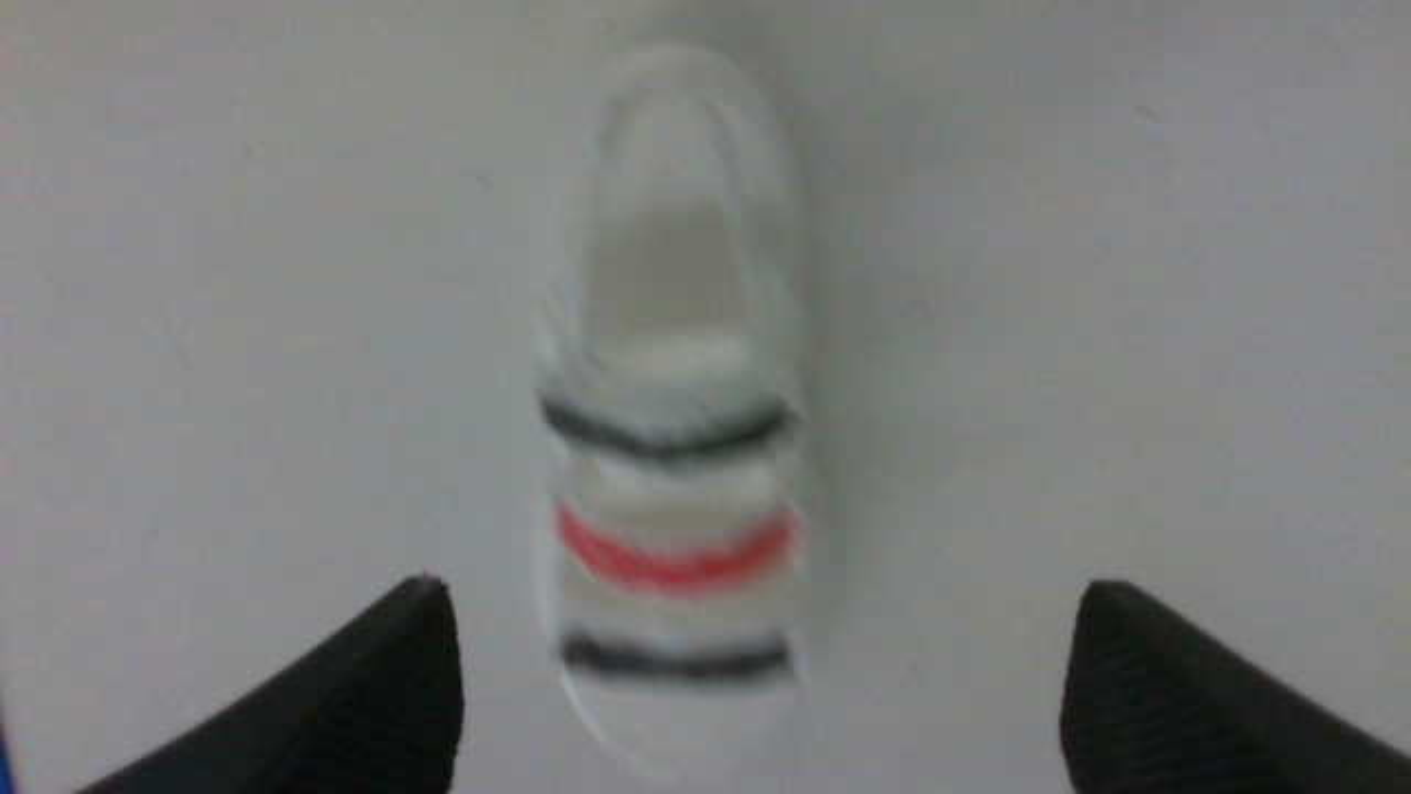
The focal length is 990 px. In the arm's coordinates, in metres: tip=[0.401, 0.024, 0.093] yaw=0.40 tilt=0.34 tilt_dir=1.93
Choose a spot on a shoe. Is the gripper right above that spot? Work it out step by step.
Shoe: at (677, 669)
Spot straight below the gripper: (731, 567)
Offset right in the image: about -0.010 m
Offset up in the image: about -0.019 m
Image right, in the arm's axes = (cos(yaw), sin(yaw)) = (cos(0.40), sin(0.40)) = (0.921, 0.389)
Image up, in the arm's axes = (-sin(yaw), cos(yaw)) = (-0.389, 0.921)
Move = offset right * image right + offset up * image up = -0.010 * (0.921, 0.389) + (-0.019) * (-0.389, 0.921) = (-0.002, -0.021) m
Target = tip + move = (0.401, 0.024) + (-0.002, -0.021) = (0.399, 0.003) m
Length of the move = sqrt((-0.002)^2 + (-0.021)^2) = 0.021 m
Lined up (within 0.02 m)? 0.021 >= 0.02, so no
